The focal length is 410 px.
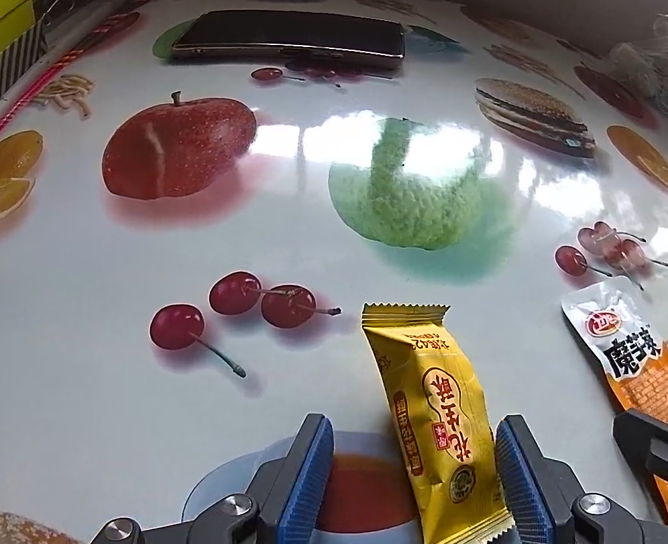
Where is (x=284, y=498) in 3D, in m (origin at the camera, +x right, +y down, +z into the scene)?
(-0.012, 0.048, 0.079)

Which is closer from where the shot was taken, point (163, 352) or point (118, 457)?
point (118, 457)

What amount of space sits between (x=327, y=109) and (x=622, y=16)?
43.6 centimetres

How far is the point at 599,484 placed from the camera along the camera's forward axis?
114 millimetres

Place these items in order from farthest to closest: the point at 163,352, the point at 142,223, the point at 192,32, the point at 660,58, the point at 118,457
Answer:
the point at 660,58
the point at 192,32
the point at 142,223
the point at 163,352
the point at 118,457

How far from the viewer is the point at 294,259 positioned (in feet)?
0.523

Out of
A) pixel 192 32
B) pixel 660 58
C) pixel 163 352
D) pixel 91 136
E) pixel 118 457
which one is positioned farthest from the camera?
pixel 660 58

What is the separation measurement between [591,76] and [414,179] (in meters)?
0.287

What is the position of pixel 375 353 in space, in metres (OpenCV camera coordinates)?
(0.012, 0.024, 0.122)

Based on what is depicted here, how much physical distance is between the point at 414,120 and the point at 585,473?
0.194 meters

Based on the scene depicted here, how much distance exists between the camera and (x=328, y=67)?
0.246 metres

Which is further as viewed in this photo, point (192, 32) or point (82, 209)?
point (192, 32)

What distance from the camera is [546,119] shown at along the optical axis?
0.805 feet

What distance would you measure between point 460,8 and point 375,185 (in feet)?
1.020

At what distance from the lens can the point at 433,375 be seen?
111 mm

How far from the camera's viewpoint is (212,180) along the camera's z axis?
7.08 inches

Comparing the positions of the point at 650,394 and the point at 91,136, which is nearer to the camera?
the point at 650,394

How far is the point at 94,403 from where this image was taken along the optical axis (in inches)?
4.78

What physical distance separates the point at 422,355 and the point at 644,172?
251 millimetres

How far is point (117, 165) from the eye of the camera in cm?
18.3

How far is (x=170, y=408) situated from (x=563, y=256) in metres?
0.179

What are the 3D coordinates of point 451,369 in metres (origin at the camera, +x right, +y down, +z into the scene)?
(0.034, 0.028, 0.115)

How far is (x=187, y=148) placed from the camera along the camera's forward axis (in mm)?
191
